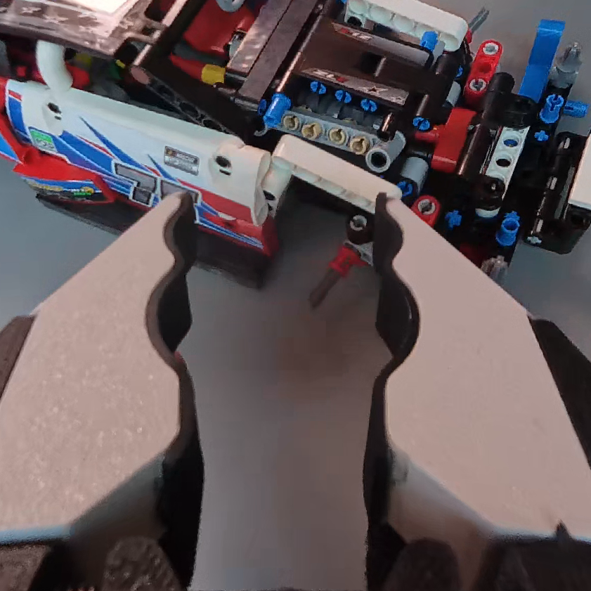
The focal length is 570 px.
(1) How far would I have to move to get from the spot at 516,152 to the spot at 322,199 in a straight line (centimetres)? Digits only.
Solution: 6.4
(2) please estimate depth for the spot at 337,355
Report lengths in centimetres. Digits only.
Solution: 18.2
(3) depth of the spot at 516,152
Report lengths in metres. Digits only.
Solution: 0.176
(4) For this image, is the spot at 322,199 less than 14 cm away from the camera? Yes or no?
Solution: No
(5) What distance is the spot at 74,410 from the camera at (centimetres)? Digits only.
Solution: 7.8
